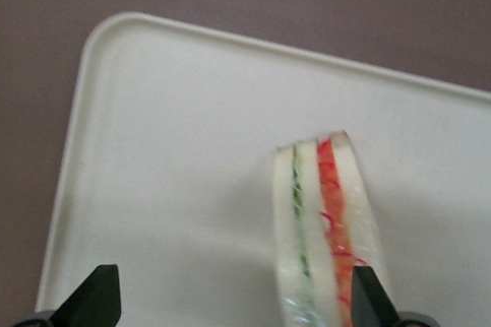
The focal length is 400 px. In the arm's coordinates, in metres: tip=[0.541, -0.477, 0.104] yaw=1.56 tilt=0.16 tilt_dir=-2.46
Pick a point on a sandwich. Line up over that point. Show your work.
Sandwich: pixel (321, 242)
Spot straight below the gripper: (263, 219)
Gap right in the image ≈ 0.037 m
Gap up in the image ≈ -0.009 m
Image right, in the arm's axes = (cos(yaw), sin(yaw)) = (cos(1.56), sin(1.56)) = (0.011, 1.000)
Image up, in the arm's axes = (-sin(yaw), cos(yaw)) = (-1.000, 0.011)
Move = gap right × image right + gap up × image up = 0.037 × (0.011, 1.000) + (-0.009) × (-1.000, 0.011) = (0.009, 0.037) m
New position = tip + move = (0.541, -0.477) + (0.009, 0.037) = (0.550, -0.440) m
Distance to move = √(0.009² + 0.037²) = 0.038 m
Already lined up (within 0.02 m)? 0.038 ≥ 0.02, so no
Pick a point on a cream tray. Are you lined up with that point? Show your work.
Cream tray: pixel (175, 150)
Spot straight below the gripper: (263, 219)
Gap right in the image ≈ -0.058 m
Gap up in the image ≈ 0.044 m
Image right, in the arm's axes = (cos(yaw), sin(yaw)) = (cos(1.56), sin(1.56)) = (0.011, 1.000)
Image up, in the arm's axes = (-sin(yaw), cos(yaw)) = (-1.000, 0.011)
Move = gap right × image right + gap up × image up = -0.058 × (0.011, 1.000) + 0.044 × (-1.000, 0.011) = (-0.045, -0.058) m
New position = tip + move = (0.541, -0.477) + (-0.045, -0.058) = (0.496, -0.535) m
Distance to move = √((-0.045)² + (-0.058)²) = 0.073 m
Lined up (within 0.02 m)? 0.073 ≥ 0.02, so no
